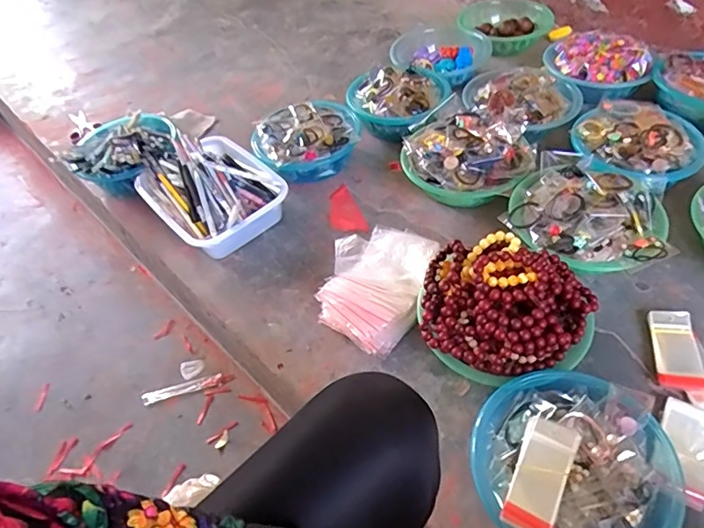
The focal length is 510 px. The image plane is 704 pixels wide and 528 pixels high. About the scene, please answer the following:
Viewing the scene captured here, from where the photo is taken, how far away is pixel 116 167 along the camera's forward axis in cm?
107.6

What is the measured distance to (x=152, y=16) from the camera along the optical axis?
174.2cm

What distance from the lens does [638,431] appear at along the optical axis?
0.588 m

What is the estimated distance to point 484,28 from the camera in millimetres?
1348

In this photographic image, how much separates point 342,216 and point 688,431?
2.111ft

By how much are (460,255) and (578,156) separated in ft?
1.106

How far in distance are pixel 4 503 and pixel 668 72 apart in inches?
49.73

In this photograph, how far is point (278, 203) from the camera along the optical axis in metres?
0.944

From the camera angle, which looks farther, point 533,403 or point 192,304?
point 192,304

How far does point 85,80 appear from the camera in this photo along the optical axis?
1556mm

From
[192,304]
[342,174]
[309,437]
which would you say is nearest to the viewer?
[309,437]

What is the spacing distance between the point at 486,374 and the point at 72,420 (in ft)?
2.653

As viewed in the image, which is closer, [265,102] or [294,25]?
[265,102]

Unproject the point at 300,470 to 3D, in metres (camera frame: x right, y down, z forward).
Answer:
(-0.043, 0.172, 0.427)

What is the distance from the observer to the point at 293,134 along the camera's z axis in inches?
40.26

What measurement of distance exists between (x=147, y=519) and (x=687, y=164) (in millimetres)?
947

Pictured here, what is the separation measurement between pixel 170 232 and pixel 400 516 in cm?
74.4

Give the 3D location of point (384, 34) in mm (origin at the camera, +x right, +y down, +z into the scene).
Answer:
(96, -661, 1464)

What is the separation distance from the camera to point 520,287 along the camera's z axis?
2.153 ft

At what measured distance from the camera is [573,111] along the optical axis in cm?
103.2

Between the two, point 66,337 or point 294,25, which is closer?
point 66,337

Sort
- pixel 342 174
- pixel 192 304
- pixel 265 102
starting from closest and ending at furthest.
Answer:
pixel 192 304 < pixel 342 174 < pixel 265 102

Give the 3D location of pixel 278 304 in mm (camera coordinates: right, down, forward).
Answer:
(-125, 70, 878)
